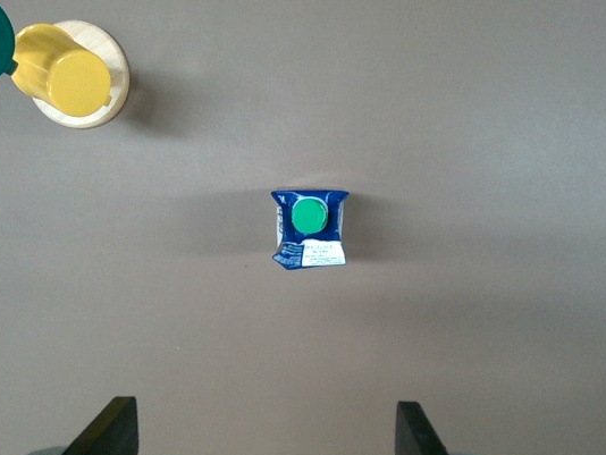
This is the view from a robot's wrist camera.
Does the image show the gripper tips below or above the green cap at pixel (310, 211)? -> below
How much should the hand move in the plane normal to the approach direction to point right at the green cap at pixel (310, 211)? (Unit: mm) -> right by 23mm; up by 84mm
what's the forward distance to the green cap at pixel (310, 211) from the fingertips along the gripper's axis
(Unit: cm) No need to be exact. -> 23cm
